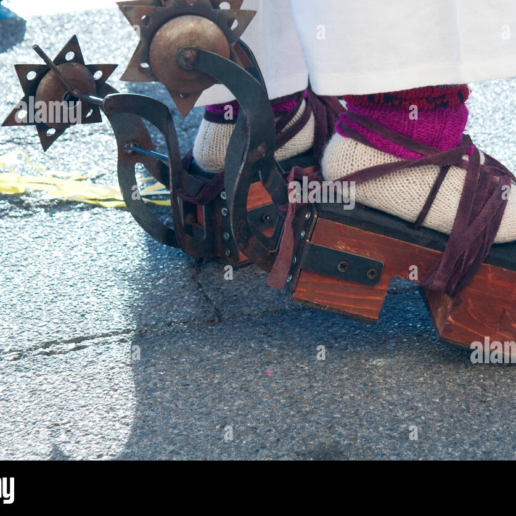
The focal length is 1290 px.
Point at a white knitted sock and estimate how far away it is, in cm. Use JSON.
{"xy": [447, 200], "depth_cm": 130.2}
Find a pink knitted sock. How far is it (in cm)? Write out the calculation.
Location: (412, 117)
Edges: (338, 120), (468, 113)
Size in pixels = √((468 − 338)² + (120 − 113)²) = 130 px
Actual size ≈ 13.1 cm
Distance from the camera = focal length × actual size / size in pixels = 1290 × 13.1 / 130 = 130.0 cm
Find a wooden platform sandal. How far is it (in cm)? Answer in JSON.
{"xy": [418, 253], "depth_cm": 130.3}
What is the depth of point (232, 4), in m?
1.229
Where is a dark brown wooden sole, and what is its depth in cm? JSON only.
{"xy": [450, 319], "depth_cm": 131.1}
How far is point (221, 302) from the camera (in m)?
1.446
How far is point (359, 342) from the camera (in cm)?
137.0
